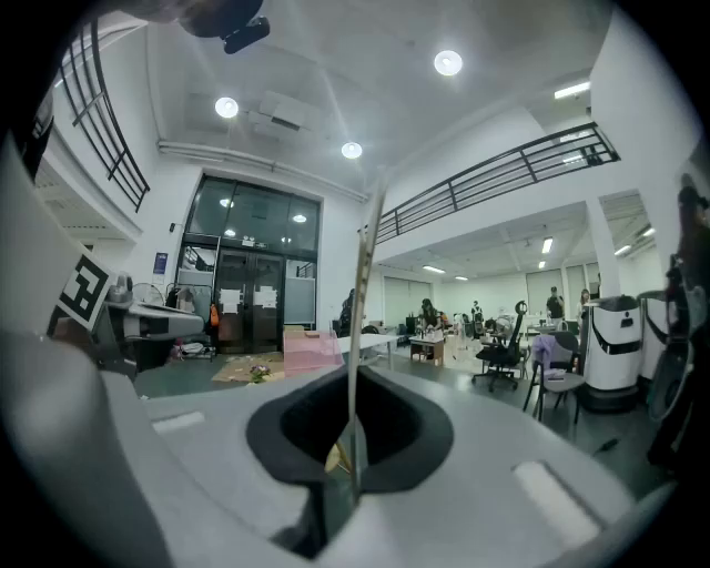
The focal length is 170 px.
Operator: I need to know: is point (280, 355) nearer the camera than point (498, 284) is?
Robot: yes
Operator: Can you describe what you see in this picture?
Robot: A fisheye view shows a large, high-ceilinged workspace with dark-framed glass doors, a railed upper level, desks, chairs, white machines and several people in the background.
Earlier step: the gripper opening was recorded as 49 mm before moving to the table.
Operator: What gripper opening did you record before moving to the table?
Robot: 49 mm
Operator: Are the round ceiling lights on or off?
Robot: The round ceiling lights are on.
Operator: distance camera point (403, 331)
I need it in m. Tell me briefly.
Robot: Approximately 5.83 metres.
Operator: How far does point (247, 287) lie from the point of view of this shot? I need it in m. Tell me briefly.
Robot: About 3.66 metres from the camera.
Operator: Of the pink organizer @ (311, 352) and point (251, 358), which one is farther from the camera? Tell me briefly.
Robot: point (251, 358)
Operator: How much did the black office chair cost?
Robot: I can't tell from the photo.
